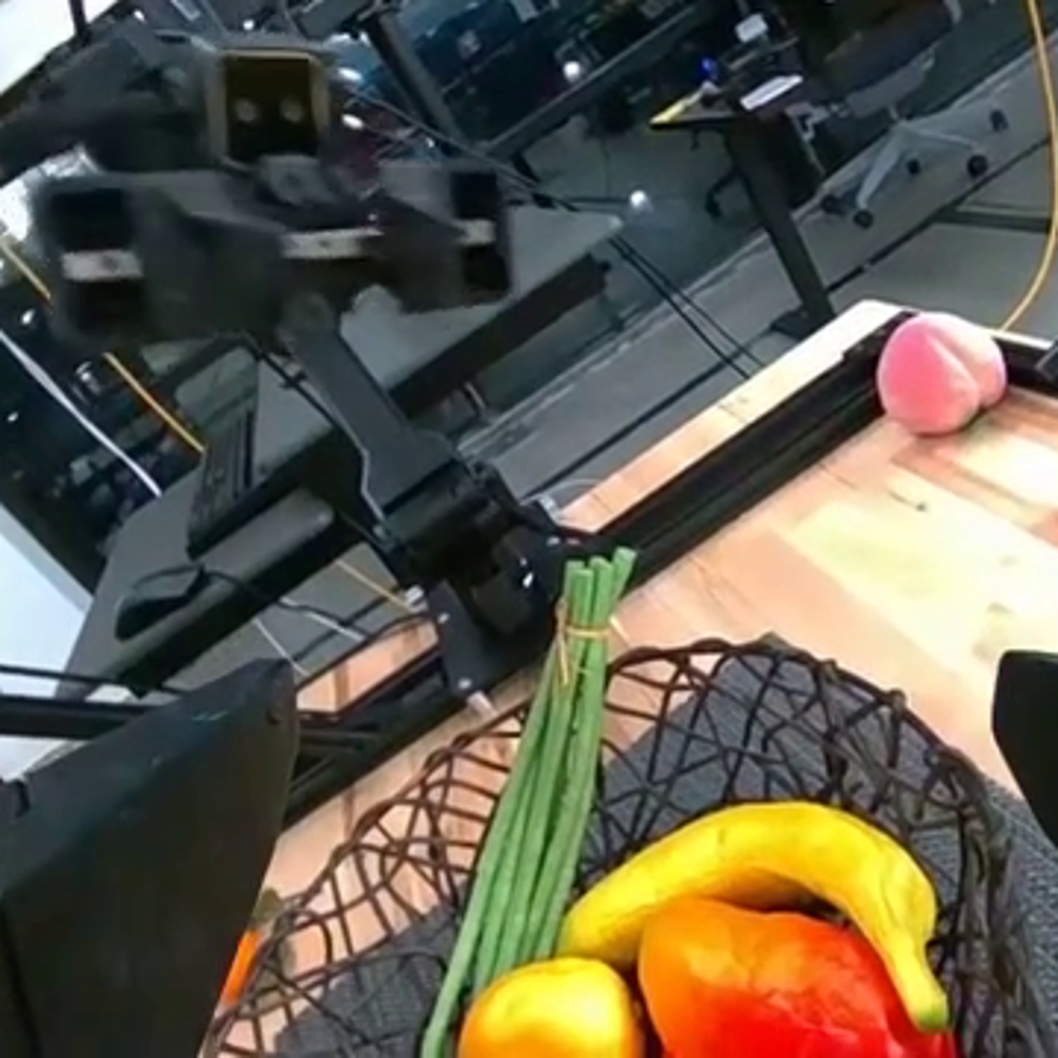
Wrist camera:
* **breadth of the pink ball (cm):** 7.8
* **camera range to the pink ball (cm):** 60.9
